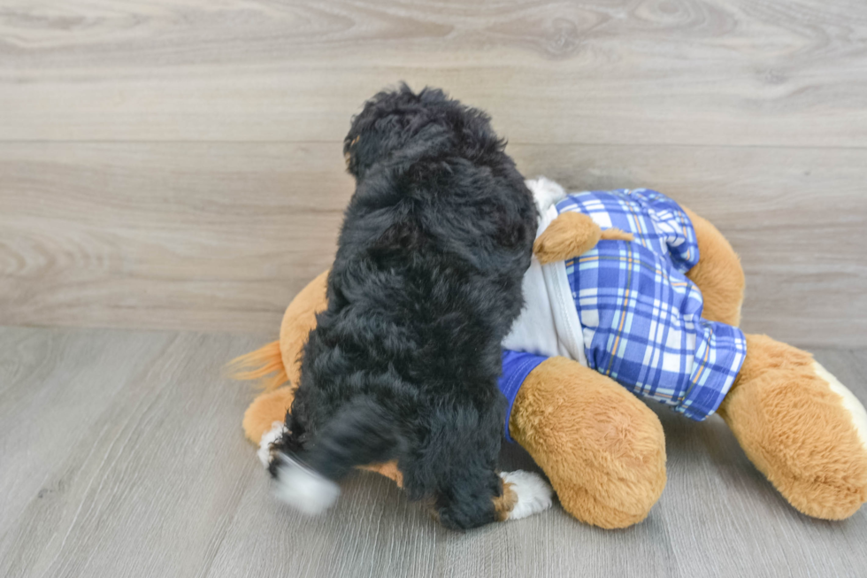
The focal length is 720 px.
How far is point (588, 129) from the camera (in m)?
0.71
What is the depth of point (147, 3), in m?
0.71
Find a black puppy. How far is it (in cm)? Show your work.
Location: (418, 319)
Endpoints: (411, 496), (440, 92)
Size in the image = √((440 - 411)² + (496 - 92)²) = 405 px
True size ≈ 28.0 cm
Depth = focal length × true size / size in the image = 720 × 28.0 / 405 = 49.8 cm
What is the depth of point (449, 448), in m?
0.48
